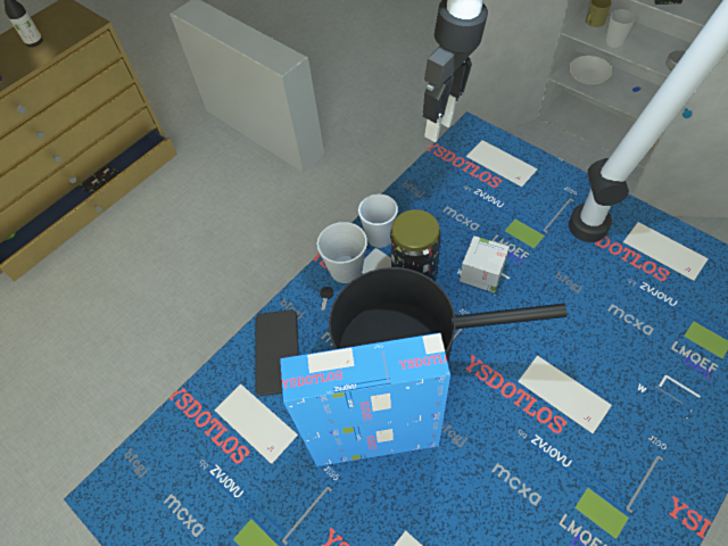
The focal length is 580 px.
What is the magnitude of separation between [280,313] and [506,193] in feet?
1.69

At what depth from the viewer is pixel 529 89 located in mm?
2405

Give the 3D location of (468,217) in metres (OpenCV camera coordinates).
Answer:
(0.207, -0.110, 1.160)

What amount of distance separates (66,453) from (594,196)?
1.80 metres

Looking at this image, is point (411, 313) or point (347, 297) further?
point (411, 313)

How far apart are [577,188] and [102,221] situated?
1.97 metres

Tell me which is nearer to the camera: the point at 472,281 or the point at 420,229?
the point at 420,229

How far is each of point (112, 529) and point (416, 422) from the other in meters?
0.50

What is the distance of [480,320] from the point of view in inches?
35.62

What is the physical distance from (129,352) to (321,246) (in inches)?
52.61

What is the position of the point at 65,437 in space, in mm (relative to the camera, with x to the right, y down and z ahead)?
(-994, 547, 1943)

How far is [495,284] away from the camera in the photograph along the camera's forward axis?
41.06 inches

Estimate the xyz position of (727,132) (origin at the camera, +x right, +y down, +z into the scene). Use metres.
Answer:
(1.175, -0.454, 1.886)

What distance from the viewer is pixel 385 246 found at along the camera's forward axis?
1.13m

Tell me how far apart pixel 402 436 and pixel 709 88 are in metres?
1.55

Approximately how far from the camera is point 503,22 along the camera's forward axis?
6.756ft

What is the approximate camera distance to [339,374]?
683 millimetres

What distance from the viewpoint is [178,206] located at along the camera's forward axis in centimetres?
244.6

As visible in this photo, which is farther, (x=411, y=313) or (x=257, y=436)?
(x=411, y=313)

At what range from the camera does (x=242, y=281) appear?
222.7cm

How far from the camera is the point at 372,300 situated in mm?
1045
